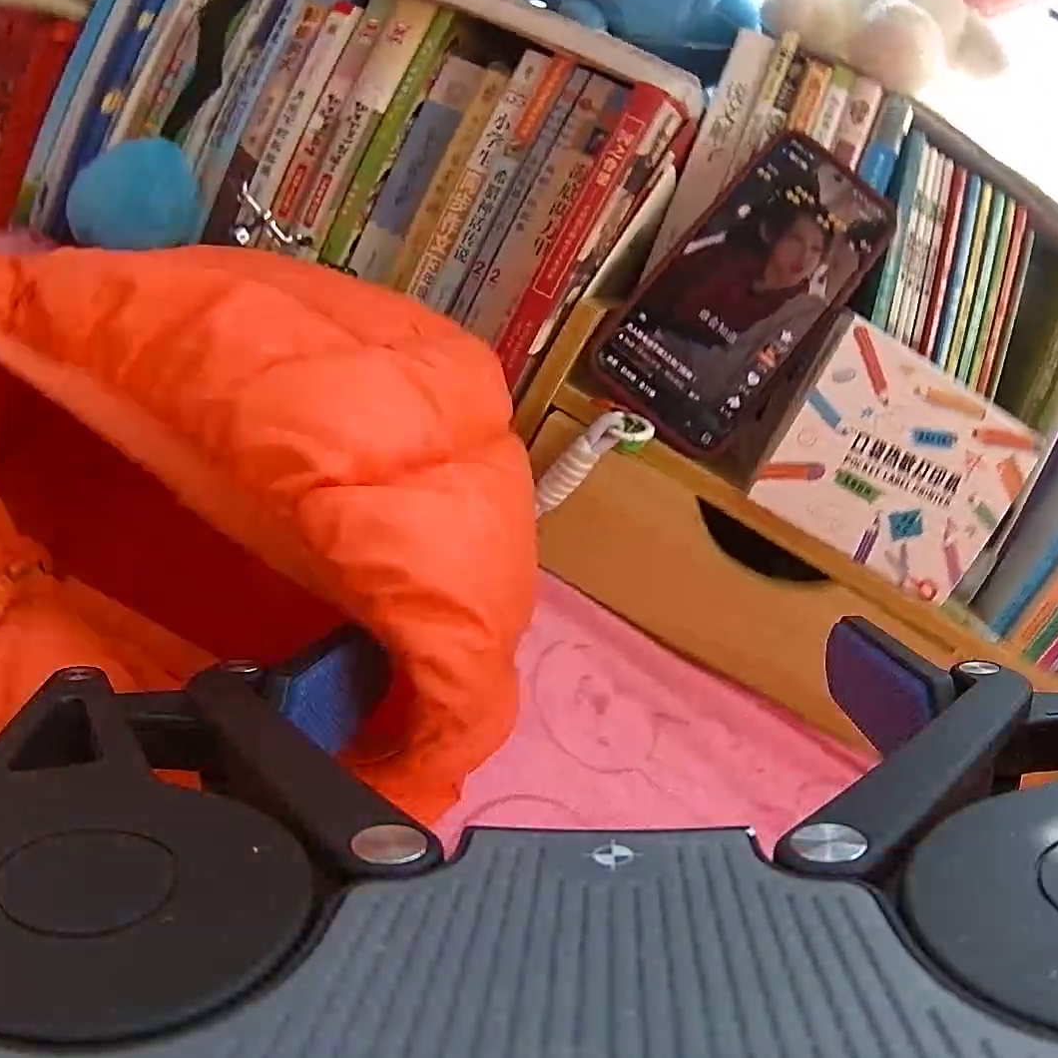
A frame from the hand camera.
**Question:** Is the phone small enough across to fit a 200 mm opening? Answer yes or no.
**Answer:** yes

